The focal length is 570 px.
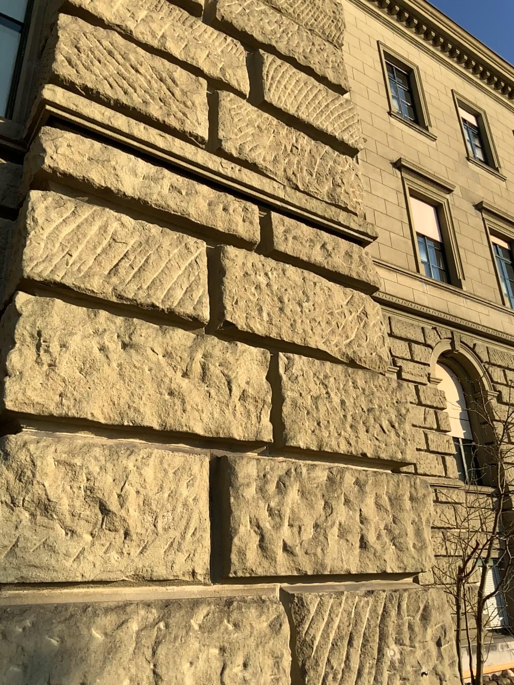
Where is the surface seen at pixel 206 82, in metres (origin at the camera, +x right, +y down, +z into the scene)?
(-0.27, -1.35, 3.05)

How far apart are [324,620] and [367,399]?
1.04m

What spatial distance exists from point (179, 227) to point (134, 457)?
3.64ft

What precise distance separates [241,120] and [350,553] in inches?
89.7

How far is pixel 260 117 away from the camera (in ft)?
10.7

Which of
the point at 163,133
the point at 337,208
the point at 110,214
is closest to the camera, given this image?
the point at 110,214

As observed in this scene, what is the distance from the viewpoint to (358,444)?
8.66 feet

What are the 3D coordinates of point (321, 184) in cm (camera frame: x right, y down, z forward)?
(39, -89, 336)

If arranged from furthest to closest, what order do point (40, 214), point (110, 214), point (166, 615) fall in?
point (110, 214)
point (40, 214)
point (166, 615)

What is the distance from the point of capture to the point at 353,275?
10.5 feet

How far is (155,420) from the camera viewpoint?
6.98 ft

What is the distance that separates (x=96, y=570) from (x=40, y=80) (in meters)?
2.19

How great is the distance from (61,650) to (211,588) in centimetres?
55

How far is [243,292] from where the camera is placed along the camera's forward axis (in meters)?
2.63

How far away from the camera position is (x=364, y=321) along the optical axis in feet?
10.2

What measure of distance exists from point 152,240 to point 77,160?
44 centimetres

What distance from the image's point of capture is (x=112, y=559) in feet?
6.08

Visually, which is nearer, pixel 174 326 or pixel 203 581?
pixel 203 581

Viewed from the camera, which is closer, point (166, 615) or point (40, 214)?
point (166, 615)

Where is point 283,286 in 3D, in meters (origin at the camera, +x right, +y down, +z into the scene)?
(0.14, -0.24, 2.81)

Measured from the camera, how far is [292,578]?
7.23 feet

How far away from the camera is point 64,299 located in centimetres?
219

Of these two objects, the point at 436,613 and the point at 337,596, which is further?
the point at 436,613
